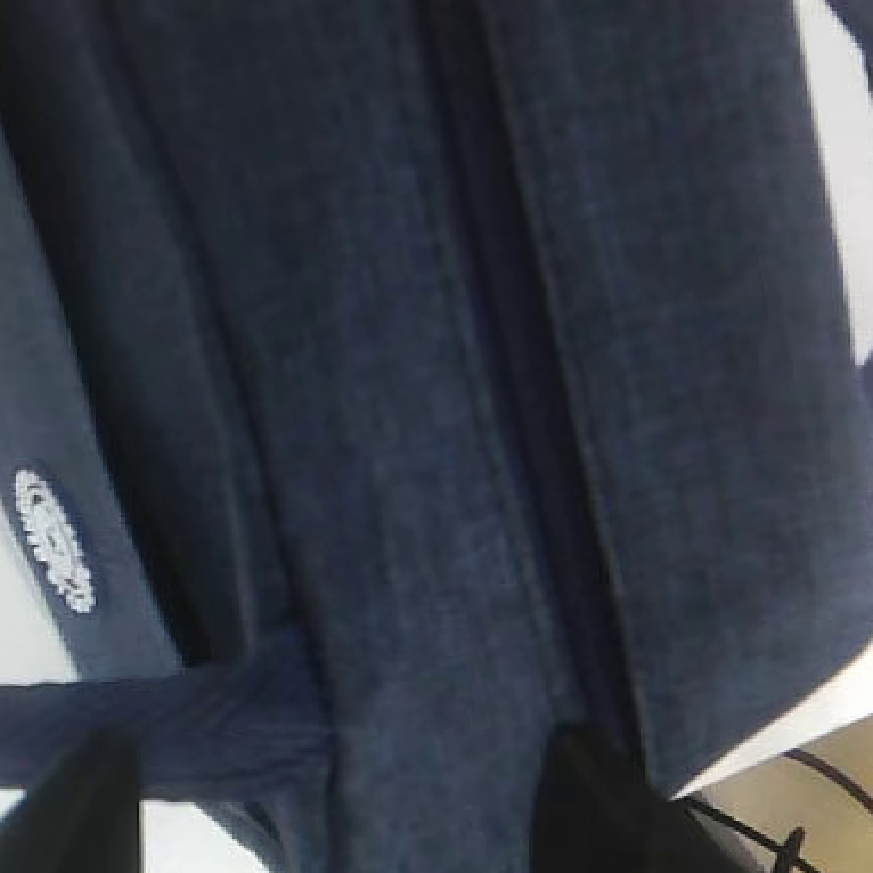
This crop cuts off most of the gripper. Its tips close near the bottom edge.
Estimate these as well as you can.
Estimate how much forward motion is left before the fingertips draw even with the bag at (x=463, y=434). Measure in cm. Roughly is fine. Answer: 4
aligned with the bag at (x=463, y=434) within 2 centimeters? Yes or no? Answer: no
